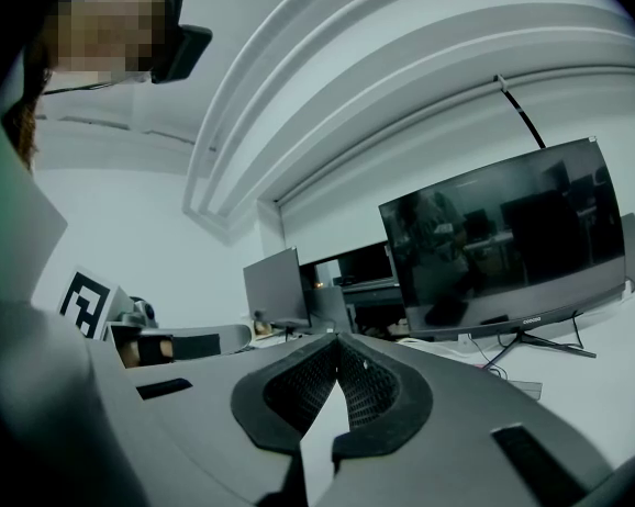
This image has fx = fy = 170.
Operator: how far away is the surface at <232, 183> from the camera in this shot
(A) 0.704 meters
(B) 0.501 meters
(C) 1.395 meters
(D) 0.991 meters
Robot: (C) 1.395 meters
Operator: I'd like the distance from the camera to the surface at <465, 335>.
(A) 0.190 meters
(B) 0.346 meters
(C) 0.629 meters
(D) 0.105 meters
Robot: (B) 0.346 meters
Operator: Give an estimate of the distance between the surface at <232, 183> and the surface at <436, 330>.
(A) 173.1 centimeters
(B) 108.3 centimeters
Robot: (A) 173.1 centimeters
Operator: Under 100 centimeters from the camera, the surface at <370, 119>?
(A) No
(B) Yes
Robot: (B) Yes
